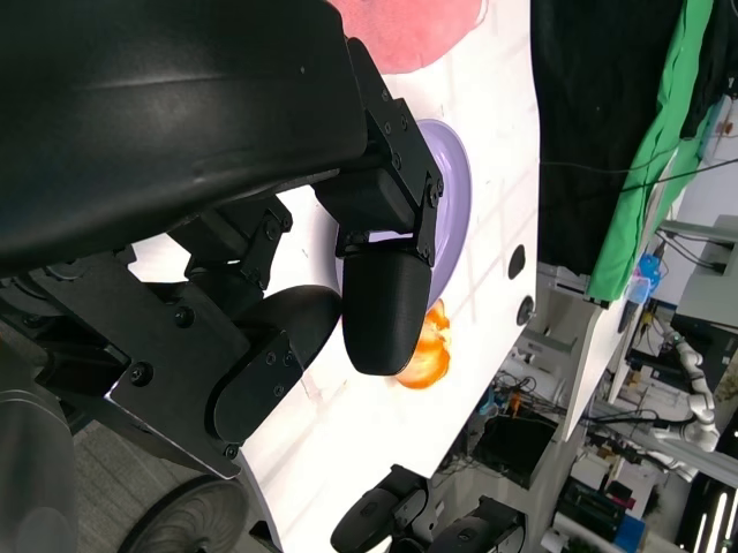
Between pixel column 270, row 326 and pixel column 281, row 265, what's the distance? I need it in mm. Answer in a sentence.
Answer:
The 3D distance between pixel column 270, row 326 and pixel column 281, row 265 comes to 223 millimeters.
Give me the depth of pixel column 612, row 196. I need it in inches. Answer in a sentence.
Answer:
The estimated depth of pixel column 612, row 196 from the camera is 36.6 inches.
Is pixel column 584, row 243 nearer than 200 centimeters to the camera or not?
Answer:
Yes.
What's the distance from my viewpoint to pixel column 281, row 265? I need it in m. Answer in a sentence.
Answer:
Along the camera's viewing axis, pixel column 281, row 265 is 0.331 meters out.
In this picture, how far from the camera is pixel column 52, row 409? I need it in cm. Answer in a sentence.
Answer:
Pixel column 52, row 409 appears at a camera distance of 40.2 centimeters.
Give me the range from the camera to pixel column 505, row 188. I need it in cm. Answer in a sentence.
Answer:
Seen from the camera, pixel column 505, row 188 lies at a depth of 61.0 centimeters.
